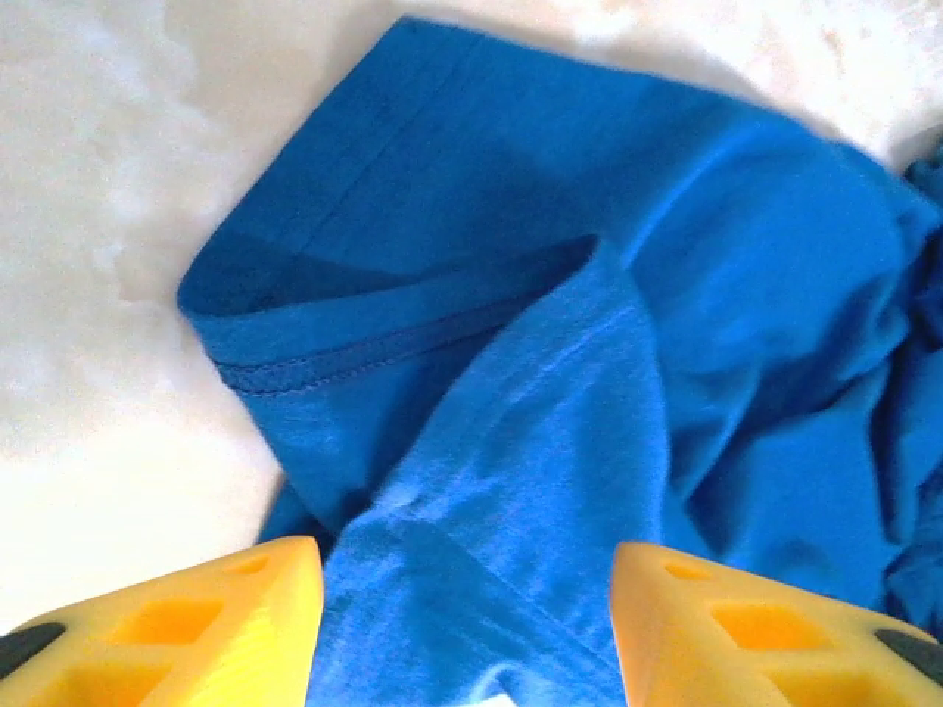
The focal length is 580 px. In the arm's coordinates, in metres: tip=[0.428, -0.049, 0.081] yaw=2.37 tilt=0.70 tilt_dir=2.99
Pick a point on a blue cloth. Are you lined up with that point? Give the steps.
Blue cloth: pixel (672, 352)
Where the gripper would land, going straight down: (338, 488)
Error right in the picture: about 0.116 m
Error up in the picture: about 0.030 m
Picture right, in the arm's axes = (cos(yaw), sin(yaw)) = (cos(2.37), sin(2.37)) = (-0.717, 0.697)
Picture up, in the arm's axes = (-sin(yaw), cos(yaw)) = (-0.697, -0.717)
Move = error right * picture right + error up * picture up = 0.116 * (-0.717, 0.697) + 0.030 * (-0.697, -0.717) = (-0.104, 0.059) m
Target = tip + move = (0.428, -0.049) + (-0.104, 0.059) = (0.324, 0.010) m
Length of the move = sqrt((-0.104)^2 + 0.059^2) = 0.120 m
Lined up (within 0.02 m)? 0.120 >= 0.02, so no
